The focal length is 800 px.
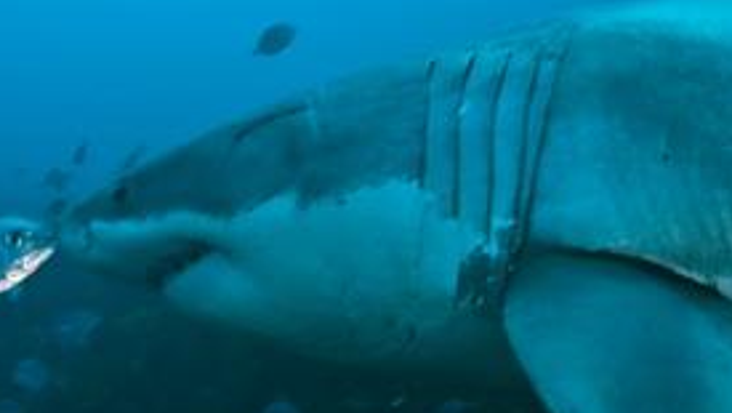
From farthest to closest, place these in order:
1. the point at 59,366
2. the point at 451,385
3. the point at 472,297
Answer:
the point at 59,366
the point at 451,385
the point at 472,297

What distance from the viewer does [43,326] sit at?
37.2 ft

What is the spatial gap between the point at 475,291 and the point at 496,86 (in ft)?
2.06

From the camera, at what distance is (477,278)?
2.35 metres

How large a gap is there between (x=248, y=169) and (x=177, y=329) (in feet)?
24.2

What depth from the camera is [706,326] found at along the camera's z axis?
83.1 inches

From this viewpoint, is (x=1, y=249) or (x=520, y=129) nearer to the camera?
(x=520, y=129)

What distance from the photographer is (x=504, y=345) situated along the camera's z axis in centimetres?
252

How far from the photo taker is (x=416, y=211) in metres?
2.41

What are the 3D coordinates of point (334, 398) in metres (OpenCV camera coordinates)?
(-0.29, 1.50, 6.56)

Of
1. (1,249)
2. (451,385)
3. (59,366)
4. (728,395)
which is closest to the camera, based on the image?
(728,395)

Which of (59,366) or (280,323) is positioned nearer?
(280,323)

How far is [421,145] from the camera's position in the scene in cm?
248

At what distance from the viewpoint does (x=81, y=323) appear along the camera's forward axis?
745 cm

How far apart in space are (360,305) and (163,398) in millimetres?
6209

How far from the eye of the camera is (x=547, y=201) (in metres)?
2.30

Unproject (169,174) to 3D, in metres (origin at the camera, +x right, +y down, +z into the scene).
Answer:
(-0.70, -0.11, 2.75)

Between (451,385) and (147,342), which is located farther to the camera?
(147,342)

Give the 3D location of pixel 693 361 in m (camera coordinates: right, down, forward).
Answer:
(0.73, 0.34, 2.01)

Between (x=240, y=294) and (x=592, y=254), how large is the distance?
1.11 m

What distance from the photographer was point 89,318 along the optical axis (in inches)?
299

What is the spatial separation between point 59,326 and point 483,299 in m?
6.44

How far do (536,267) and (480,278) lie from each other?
17 centimetres
